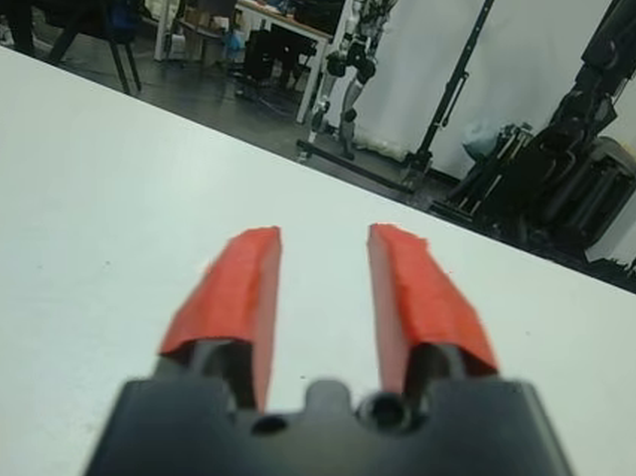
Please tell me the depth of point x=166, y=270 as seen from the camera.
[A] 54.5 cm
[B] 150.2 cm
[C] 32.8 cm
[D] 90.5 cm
[C] 32.8 cm

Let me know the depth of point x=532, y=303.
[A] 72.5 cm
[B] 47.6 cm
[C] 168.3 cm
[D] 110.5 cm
[B] 47.6 cm

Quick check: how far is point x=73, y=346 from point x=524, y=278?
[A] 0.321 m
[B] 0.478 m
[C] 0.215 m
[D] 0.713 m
[B] 0.478 m

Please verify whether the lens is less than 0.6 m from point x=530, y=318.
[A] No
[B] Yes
[B] Yes

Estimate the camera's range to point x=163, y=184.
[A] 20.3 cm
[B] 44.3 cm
[B] 44.3 cm

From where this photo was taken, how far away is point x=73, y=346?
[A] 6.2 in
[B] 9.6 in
[B] 9.6 in

